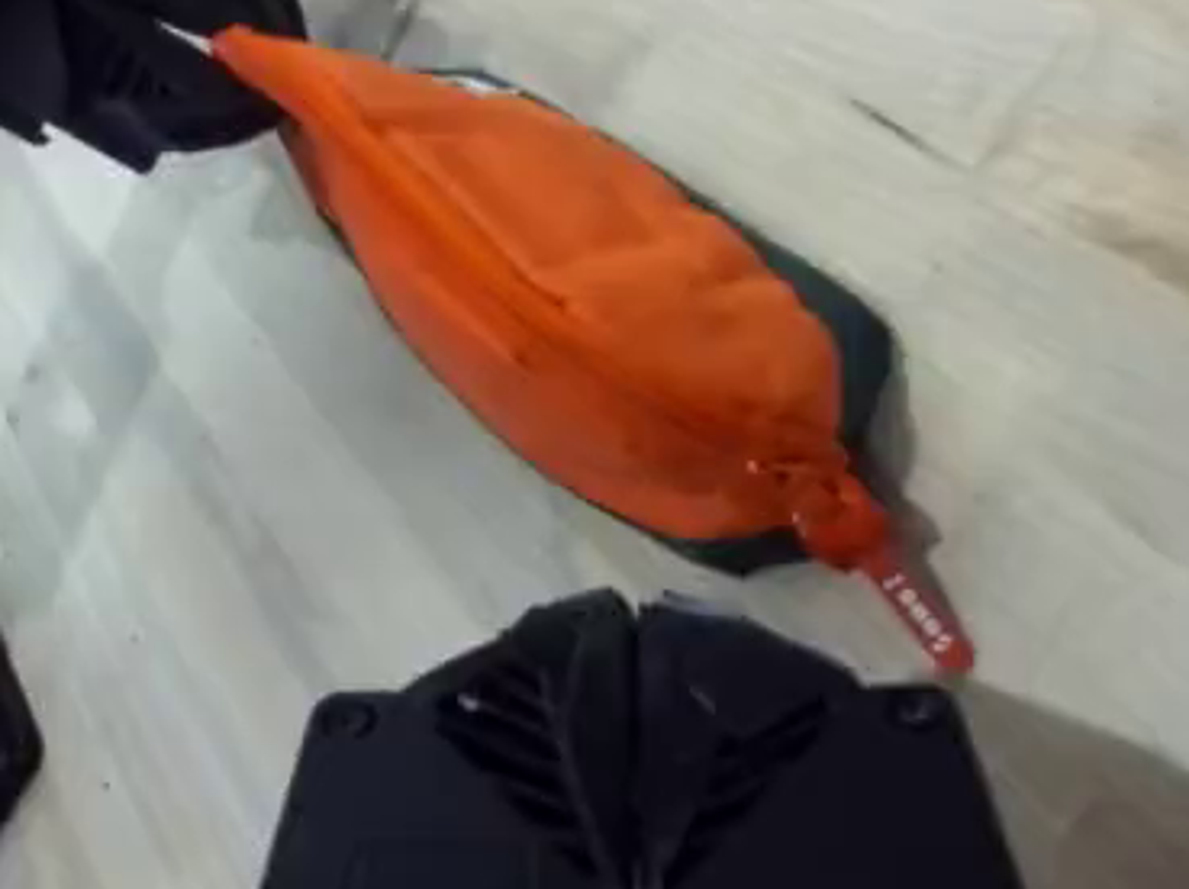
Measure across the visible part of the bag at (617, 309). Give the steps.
Actual size ≈ 7.6 cm
Opposite edges: (524, 456), (691, 195)
Apparent size = √((691 − 524)² + (456 − 195)²) = 310 px
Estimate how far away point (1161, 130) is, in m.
0.264
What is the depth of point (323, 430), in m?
0.422
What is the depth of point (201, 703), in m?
0.432
